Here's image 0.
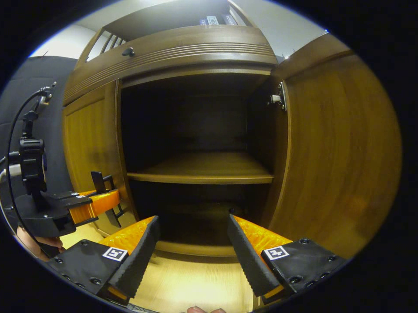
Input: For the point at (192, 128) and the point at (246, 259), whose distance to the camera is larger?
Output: the point at (192, 128)
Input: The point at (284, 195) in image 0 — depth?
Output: 19.8 centimeters
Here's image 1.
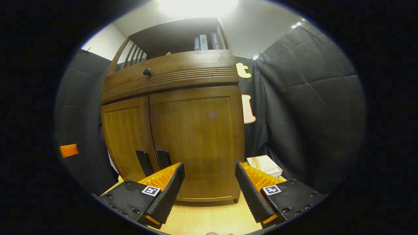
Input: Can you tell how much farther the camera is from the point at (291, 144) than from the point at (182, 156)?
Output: 33.8 centimeters
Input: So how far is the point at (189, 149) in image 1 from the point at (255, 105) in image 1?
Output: 86.2 centimeters
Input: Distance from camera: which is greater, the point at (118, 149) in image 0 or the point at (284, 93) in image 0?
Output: the point at (118, 149) in image 0
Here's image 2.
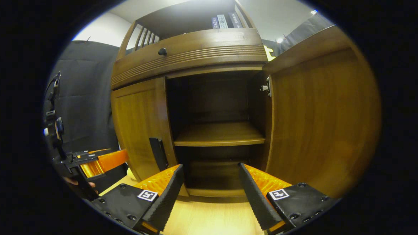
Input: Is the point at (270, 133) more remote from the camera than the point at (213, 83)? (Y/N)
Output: N
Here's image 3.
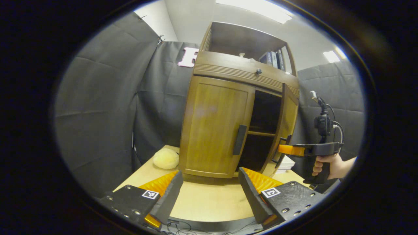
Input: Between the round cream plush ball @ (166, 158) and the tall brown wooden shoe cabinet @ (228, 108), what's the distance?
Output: 49.4 centimeters
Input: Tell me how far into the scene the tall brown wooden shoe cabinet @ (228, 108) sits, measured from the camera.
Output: 42.5 centimeters
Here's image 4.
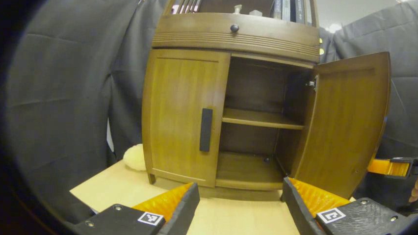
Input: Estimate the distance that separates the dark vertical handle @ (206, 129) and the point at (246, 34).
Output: 36.0 centimeters
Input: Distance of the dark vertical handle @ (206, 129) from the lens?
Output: 46.6 centimeters
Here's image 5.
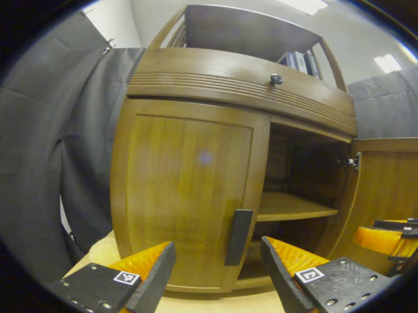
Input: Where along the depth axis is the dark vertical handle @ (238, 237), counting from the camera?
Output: 24.5 centimeters
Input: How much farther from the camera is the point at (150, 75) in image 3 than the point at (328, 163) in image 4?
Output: 56.7 centimeters
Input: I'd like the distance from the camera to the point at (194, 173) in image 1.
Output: 30.1 centimeters
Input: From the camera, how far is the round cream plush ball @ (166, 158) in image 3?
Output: 56.2 centimeters
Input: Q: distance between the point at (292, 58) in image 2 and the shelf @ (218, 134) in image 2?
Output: 33.9 centimeters
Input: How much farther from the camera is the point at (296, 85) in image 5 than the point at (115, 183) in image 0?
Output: 7.0 centimeters
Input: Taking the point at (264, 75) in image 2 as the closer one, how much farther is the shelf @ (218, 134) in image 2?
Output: 13.7 centimeters
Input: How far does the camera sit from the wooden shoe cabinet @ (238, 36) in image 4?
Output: 42.3 centimeters
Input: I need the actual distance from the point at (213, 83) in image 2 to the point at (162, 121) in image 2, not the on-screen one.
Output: 41.6 centimeters
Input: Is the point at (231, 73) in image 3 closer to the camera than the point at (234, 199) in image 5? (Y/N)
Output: N
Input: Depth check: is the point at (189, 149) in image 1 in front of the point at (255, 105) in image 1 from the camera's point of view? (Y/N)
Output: Y
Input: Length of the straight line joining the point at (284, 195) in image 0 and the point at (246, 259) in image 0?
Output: 15.9 centimeters
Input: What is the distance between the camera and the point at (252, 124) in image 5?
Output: 28.2 centimeters
